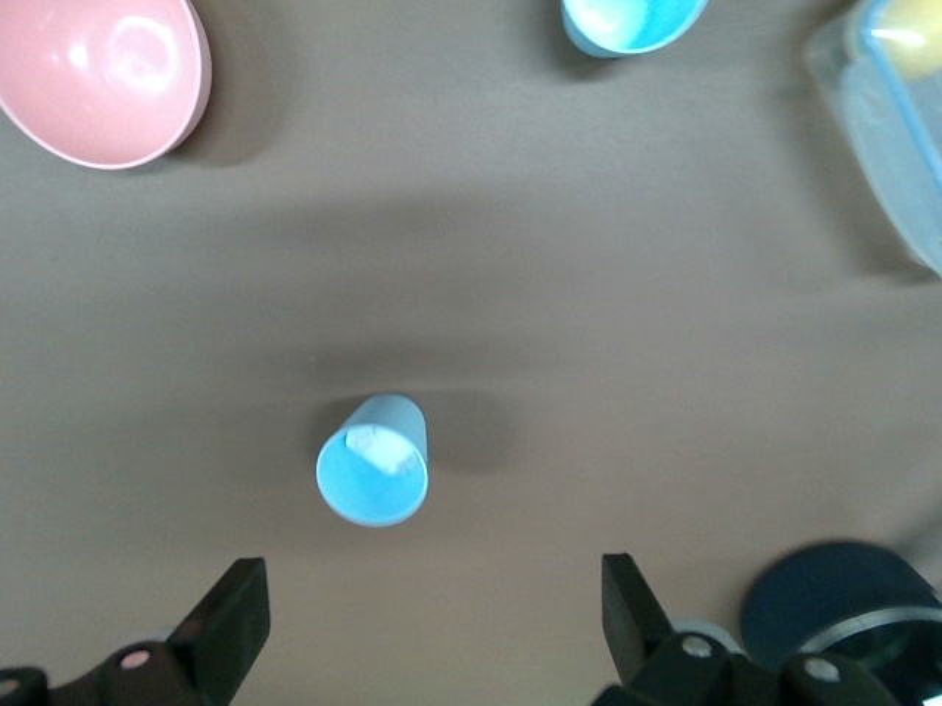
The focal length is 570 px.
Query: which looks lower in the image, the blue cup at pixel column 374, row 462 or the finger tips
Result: the finger tips
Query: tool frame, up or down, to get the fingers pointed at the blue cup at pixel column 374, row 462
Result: down
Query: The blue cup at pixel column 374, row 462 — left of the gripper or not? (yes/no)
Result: yes
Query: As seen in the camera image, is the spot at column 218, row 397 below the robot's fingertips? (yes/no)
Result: no
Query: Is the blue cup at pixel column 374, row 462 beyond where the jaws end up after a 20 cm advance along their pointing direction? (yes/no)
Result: yes
